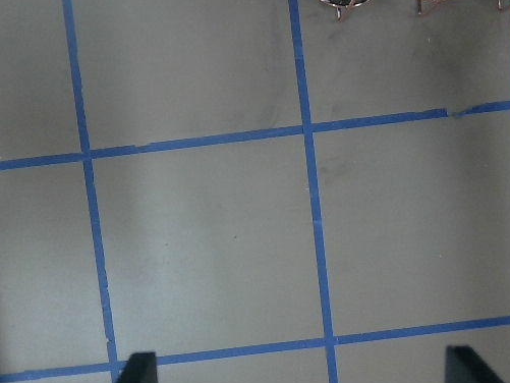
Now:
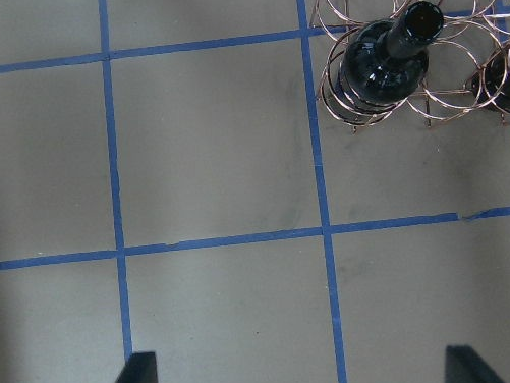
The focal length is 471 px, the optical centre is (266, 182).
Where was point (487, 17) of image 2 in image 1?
out of view
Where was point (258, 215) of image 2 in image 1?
[233, 113]
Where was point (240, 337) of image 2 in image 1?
[217, 242]
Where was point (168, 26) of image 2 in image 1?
out of view
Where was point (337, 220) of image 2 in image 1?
[319, 118]
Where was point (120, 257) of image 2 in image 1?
[86, 160]
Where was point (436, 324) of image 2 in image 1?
[420, 225]
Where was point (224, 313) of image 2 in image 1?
[200, 217]
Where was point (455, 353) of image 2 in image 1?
on the gripper
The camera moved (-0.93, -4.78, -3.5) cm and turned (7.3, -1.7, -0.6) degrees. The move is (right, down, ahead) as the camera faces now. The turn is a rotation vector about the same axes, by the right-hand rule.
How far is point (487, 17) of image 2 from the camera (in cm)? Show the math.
Same point in image 1: out of view, so can't triangulate
Estimated depth ≈ 55.8 cm
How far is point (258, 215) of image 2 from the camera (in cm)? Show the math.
Same point in image 1: (233, 113)
Lens distortion: small
Without the rotation = (233, 113) rotated by (-7.3, 1.7, 0.6) degrees = (248, 173)
Parallax in y = 173 - 215 = -42 px
Pixels from centre = 173 - 182 = -9 px
Depth = (focal length · move down - pixels from centre · move ahead) / parallax = (471 · (-4.78) - (-9) · (-3.5)) / (-42) = (-2251.38 - 31.5) / (-42) = -2282.88 / (-42) = 54.4 cm
